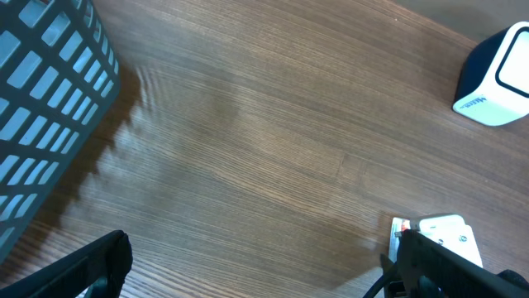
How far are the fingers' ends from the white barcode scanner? The gap is 438 mm.
